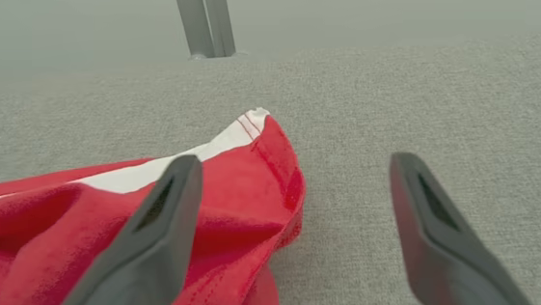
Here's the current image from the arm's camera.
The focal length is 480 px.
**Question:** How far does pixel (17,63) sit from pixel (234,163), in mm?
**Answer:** It's about 707 mm.

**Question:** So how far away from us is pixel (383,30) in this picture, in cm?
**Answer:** 71.0 cm or so.

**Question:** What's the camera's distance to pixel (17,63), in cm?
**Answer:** About 78.8 cm.

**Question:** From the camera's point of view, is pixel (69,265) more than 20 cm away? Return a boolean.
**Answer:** False

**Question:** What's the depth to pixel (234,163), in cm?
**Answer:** I'd estimate 23.0 cm.

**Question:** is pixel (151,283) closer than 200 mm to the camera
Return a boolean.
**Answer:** True

